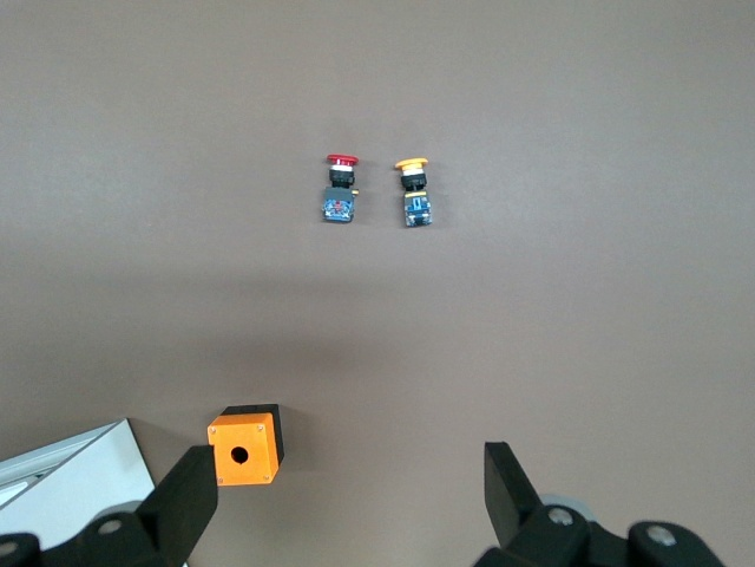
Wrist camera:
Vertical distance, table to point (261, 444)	65 mm
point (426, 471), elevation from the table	0 mm
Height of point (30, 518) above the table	183 mm
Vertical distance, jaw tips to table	419 mm
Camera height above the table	573 mm
